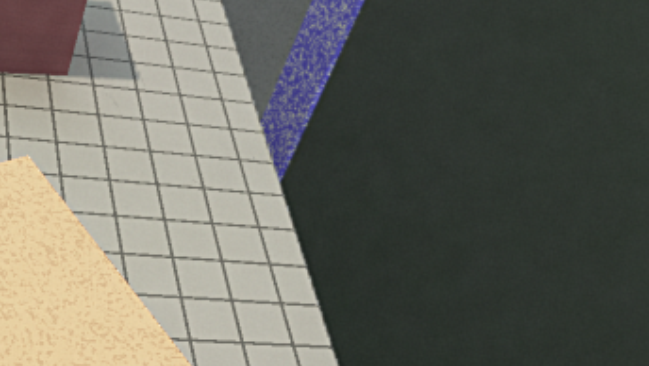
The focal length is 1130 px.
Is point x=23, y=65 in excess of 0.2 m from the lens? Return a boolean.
True
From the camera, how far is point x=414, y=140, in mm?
Around 1103 mm
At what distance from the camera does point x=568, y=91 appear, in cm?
Around 89.7 cm
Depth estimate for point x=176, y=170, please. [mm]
Around 451 mm
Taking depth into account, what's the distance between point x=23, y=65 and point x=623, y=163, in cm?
Around 50.2 cm
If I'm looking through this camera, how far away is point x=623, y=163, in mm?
Around 834 mm
